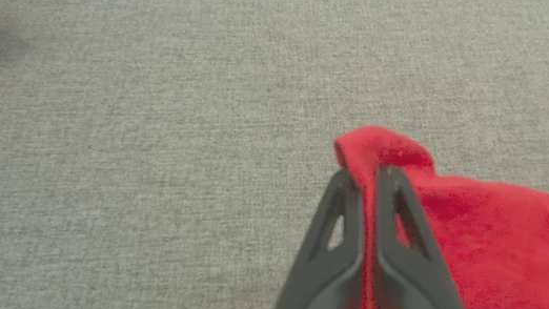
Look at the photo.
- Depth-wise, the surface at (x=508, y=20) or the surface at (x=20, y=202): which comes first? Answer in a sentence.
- From the camera's viewpoint, the closer of the surface at (x=508, y=20) and the surface at (x=20, y=202) is the surface at (x=20, y=202).
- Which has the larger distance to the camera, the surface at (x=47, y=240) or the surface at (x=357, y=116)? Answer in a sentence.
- Measured from the camera, the farther of the surface at (x=47, y=240) and the surface at (x=357, y=116) is the surface at (x=357, y=116).
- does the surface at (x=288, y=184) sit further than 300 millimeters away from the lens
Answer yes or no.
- No
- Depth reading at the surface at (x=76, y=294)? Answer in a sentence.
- From the viewpoint of this photo, the surface at (x=76, y=294) is 150 millimeters away.
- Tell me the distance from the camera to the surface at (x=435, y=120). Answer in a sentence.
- The photo places the surface at (x=435, y=120) at a depth of 190 millimeters.
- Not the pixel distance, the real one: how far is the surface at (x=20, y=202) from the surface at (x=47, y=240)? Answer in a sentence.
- Going straight from the surface at (x=20, y=202) to the surface at (x=47, y=240) covers 18 millimeters.
